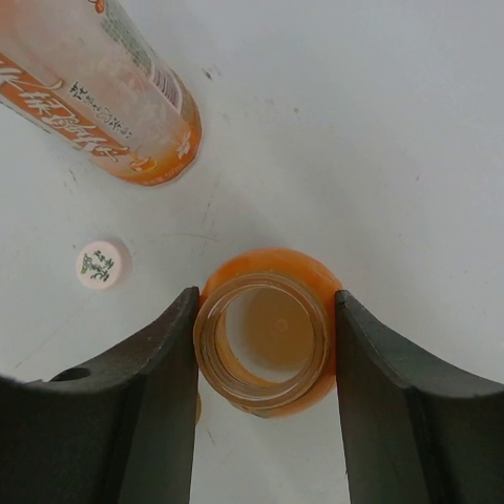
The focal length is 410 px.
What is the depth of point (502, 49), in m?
0.23
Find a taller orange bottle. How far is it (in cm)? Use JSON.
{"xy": [69, 63], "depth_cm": 13.1}
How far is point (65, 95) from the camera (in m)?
0.14
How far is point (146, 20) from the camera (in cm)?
26.8
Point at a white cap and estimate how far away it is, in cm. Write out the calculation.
Location: (102, 259)
Endpoints: (101, 240), (101, 289)
Apparent size = 289 - 240 = 49 px
Actual size: about 2.8 cm
Depth = focal length * actual size / apparent size = 410 * 2.8 / 49 = 23.4 cm
